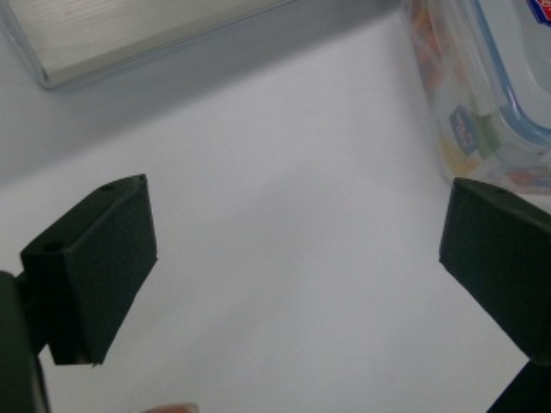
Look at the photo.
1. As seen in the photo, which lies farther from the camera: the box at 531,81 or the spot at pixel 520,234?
box at 531,81
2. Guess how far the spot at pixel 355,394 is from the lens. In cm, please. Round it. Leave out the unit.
17
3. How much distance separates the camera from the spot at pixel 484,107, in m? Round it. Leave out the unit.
0.19
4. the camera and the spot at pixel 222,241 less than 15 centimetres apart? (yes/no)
No
